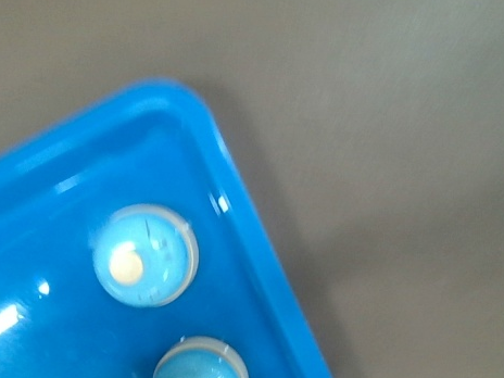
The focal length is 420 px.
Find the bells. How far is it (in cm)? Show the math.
Location: (143, 255)
Edges: (92, 255), (197, 255)
Apparent size = 197 − 92 = 105 px
True size ≈ 6.2 cm
Depth = focal length × true size / apparent size = 420 × 6.2 / 105 = 24.8 cm
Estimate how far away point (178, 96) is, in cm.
23.1
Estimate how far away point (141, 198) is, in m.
0.275
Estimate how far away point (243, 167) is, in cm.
27.0
